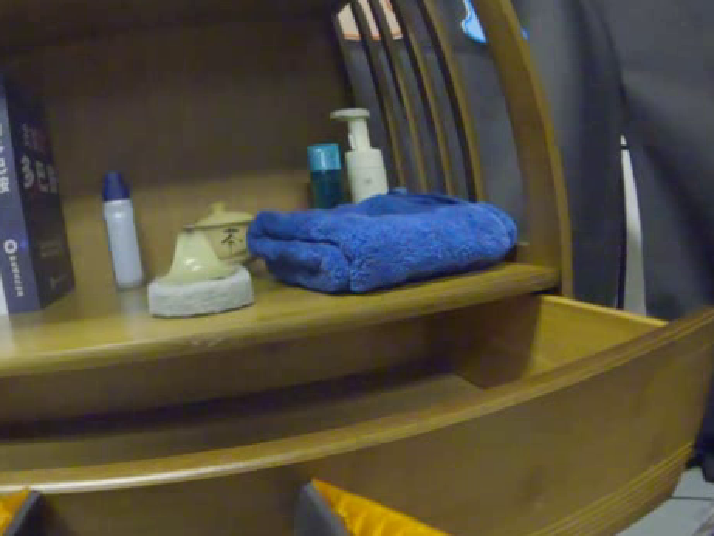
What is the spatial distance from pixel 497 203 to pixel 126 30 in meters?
0.617

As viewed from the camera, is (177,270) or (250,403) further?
(250,403)

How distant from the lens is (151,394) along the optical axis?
0.414 m

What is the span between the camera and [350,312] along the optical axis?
306mm

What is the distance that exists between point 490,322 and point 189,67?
0.494 meters

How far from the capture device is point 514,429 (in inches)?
7.11

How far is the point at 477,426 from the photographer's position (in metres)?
0.173

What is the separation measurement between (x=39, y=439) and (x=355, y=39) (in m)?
0.643

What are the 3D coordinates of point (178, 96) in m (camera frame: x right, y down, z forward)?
(-0.208, -0.253, 0.581)

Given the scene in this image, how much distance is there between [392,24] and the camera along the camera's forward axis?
515mm

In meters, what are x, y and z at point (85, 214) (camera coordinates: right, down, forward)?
(-0.324, -0.080, 0.551)

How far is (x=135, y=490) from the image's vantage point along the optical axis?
0.419ft

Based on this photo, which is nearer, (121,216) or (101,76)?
(121,216)

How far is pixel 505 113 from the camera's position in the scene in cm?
80.4

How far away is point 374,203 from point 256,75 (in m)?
0.287

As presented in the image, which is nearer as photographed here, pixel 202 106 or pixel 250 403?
pixel 250 403

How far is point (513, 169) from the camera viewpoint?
2.677 ft
